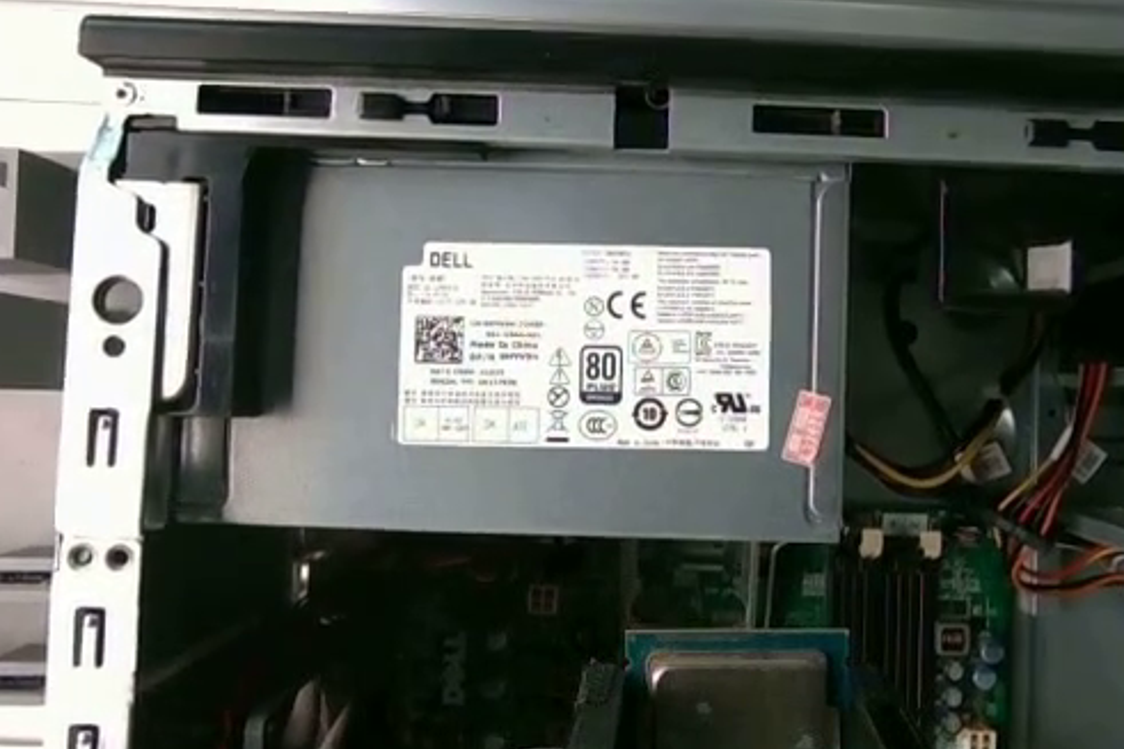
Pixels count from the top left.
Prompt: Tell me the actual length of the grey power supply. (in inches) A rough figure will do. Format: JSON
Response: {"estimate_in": 4}

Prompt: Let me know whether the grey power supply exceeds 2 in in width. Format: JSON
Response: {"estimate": true}

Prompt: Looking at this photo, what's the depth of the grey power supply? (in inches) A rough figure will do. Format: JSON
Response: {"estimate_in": 7}

